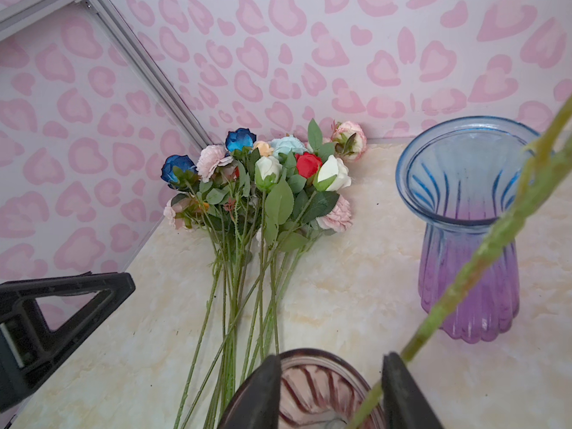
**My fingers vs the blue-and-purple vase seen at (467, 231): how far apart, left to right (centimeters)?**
8.7 cm to the right

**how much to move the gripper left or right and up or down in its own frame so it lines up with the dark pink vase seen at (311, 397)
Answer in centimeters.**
0.9 cm to the left and 8.8 cm down

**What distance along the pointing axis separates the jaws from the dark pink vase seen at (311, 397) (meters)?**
0.045 m

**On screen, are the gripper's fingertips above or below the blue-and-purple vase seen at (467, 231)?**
below

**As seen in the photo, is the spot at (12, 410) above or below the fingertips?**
below

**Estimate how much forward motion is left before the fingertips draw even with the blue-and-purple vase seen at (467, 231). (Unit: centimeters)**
8.9 cm

